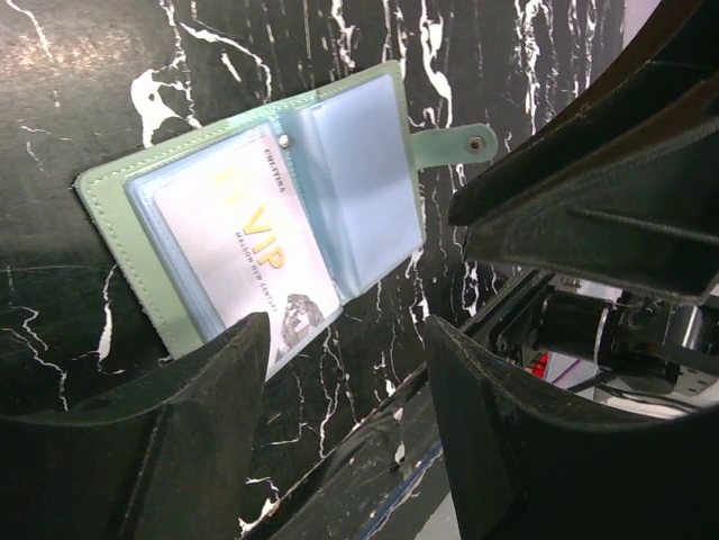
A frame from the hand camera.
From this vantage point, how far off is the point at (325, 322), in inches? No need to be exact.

approx. 8 in

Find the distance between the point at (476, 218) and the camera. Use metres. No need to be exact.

approx. 0.17 m

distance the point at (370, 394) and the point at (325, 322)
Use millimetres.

approx. 80 mm

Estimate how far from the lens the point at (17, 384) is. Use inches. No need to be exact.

approx. 5 in

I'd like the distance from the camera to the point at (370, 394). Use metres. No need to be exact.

approx. 0.27 m

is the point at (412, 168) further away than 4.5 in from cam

yep

